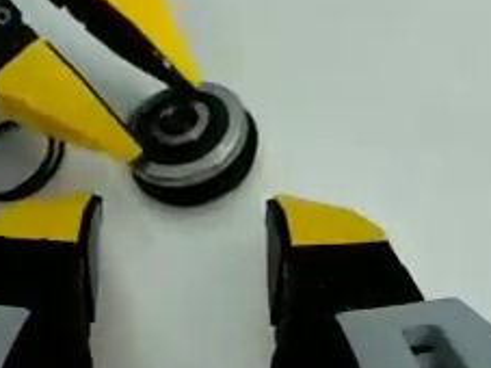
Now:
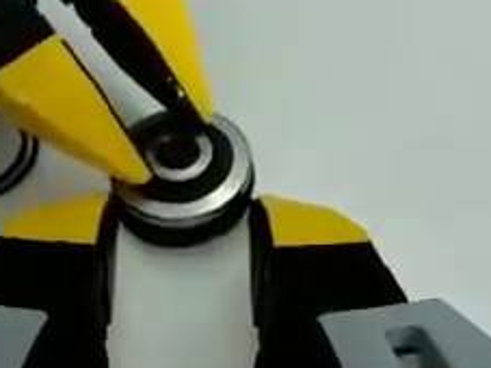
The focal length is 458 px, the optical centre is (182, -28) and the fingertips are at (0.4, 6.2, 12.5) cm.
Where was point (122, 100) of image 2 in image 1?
[120, 84]
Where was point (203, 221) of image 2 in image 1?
[208, 177]
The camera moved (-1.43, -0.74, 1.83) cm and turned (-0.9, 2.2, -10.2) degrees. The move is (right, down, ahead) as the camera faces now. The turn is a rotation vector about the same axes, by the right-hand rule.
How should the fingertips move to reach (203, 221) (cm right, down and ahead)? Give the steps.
Match in image 1: (208, 177)
Lens distortion: too large to triangulate
Depth ~ 11.1 cm
Right of the camera ~ 0.6 cm
Down from the camera ~ 6.7 cm
From the fingertips = (right, down, depth) - fingertips = (0.6, 6.7, 11.1) - (0.4, 6.2, 12.5) = (0.2, 0.5, -1.4) cm
Is that point where the fingertips would close? yes
